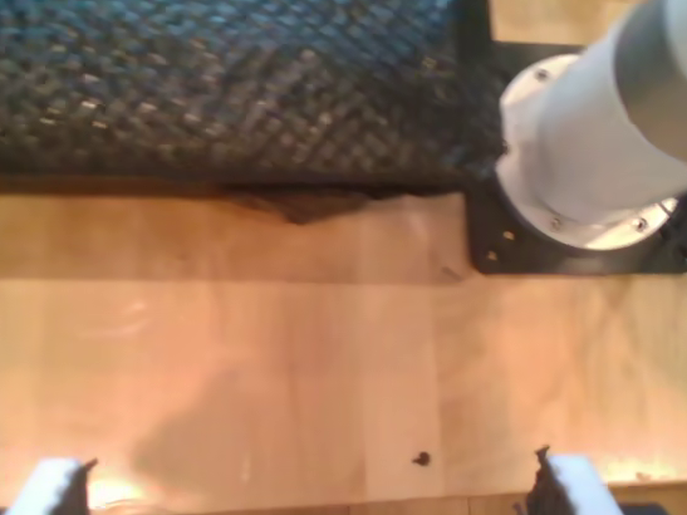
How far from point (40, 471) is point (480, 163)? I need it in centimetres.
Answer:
It comes to 28.3 cm.
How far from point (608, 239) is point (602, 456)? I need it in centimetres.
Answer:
It comes to 12.5 cm.
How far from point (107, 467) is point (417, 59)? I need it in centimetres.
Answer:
It comes to 25.7 cm.
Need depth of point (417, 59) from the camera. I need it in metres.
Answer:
It's 0.367 m away.
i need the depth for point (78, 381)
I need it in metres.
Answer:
Around 0.400 m.
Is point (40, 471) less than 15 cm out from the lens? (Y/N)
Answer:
Y
